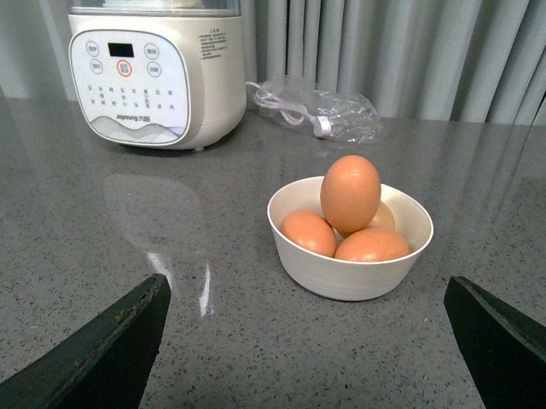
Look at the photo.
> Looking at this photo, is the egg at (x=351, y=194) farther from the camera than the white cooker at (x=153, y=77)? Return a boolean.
False
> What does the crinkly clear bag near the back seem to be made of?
Thin clear plastic
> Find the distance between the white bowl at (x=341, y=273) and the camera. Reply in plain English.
About 211 mm from the camera.
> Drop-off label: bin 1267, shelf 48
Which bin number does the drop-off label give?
Bin 1267
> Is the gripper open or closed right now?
The gripper is open.
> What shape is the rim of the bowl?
Round
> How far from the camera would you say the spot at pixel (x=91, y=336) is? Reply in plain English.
Roughly 72 mm.
